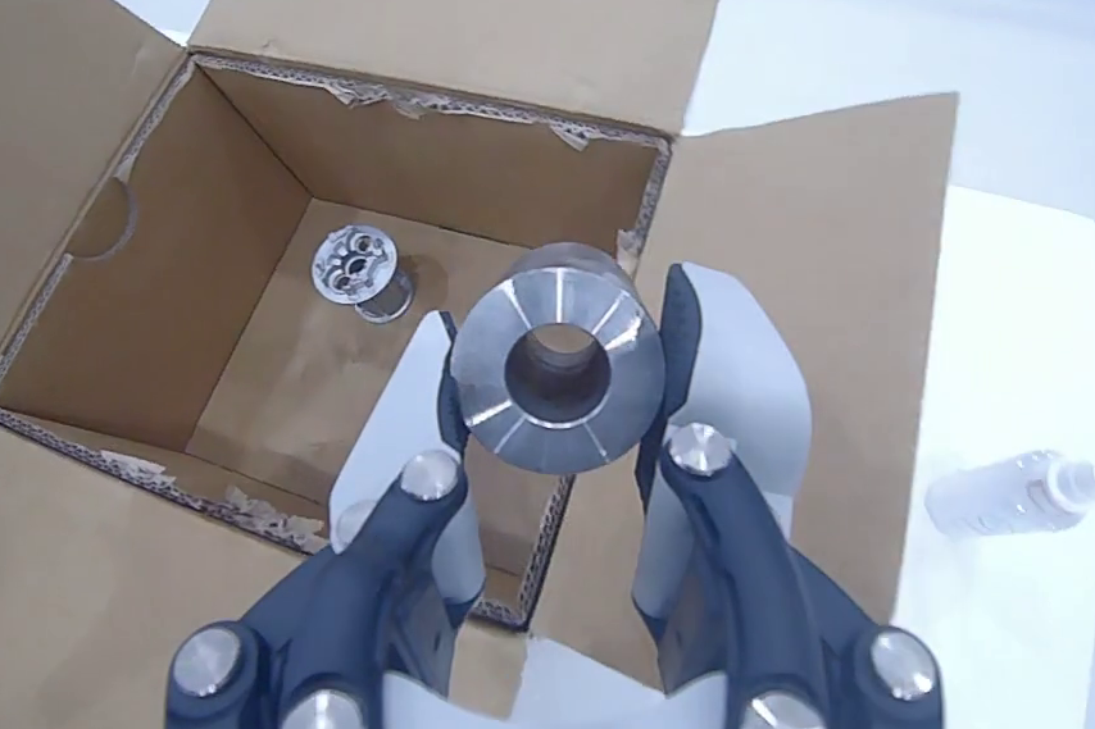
Discarding the one that sits higher in the picture, which of the short metal cylinder @ (353, 268) or the bottle @ (1037, 488) is kept? Format: JSON
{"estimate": "the bottle"}
If the short metal cylinder @ (353, 268) and the bottle @ (1037, 488) were towed in a line straight toward the camera, would the short metal cylinder @ (353, 268) be in front? Format: JSON
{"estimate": "no"}
From the camera's view, which of left or right makes the statement 'the short metal cylinder @ (353, 268) lies to the ___ of the bottle @ (1037, 488)' true? Format: JSON
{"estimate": "left"}
If this photo were mirrored horizontally, would the short metal cylinder @ (353, 268) appear to the right or left of the bottle @ (1037, 488)? Format: JSON
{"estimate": "right"}
If the wrist turned the camera away from the box @ (51, 212), would it be turning right or left? Format: JSON
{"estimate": "right"}
Towing the short metal cylinder @ (353, 268) and the bottle @ (1037, 488) away from the lens together, is the short metal cylinder @ (353, 268) the trailing one? Format: JSON
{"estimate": "no"}
